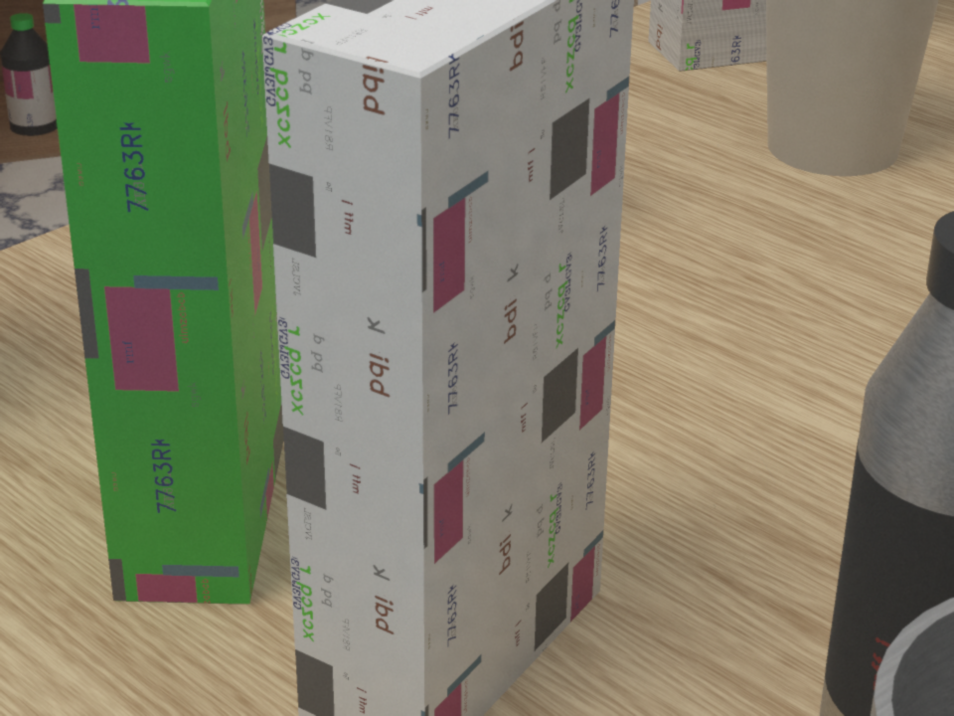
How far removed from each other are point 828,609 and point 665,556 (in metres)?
0.050

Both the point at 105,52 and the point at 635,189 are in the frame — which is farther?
the point at 635,189

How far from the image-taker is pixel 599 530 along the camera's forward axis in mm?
510

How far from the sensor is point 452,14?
39.0cm

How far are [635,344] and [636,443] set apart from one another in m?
0.061

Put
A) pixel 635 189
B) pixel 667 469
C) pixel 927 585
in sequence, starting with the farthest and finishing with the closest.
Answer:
1. pixel 635 189
2. pixel 667 469
3. pixel 927 585

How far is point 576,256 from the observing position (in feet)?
1.463

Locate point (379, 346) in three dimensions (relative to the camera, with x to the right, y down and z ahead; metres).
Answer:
(-0.021, -0.002, 0.401)

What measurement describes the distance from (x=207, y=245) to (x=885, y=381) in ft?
0.551

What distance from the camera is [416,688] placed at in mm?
446

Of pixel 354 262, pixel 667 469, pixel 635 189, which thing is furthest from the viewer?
pixel 635 189

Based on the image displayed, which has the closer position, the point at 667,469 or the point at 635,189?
the point at 667,469

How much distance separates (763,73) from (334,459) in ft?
1.578

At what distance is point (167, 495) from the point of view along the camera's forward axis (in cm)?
49.8

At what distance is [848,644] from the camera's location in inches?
17.72

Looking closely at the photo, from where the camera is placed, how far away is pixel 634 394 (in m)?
0.613

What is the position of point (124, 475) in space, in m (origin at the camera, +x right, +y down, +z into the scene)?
(-0.095, 0.032, 0.495)

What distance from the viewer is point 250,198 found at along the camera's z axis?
0.501 meters

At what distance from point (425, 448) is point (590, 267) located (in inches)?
2.90

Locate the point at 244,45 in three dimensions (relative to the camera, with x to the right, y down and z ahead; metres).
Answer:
(-0.061, -0.082, 0.483)

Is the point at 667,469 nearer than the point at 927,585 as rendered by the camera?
No

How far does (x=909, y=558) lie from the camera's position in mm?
423

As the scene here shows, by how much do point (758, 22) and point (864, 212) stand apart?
0.510 ft
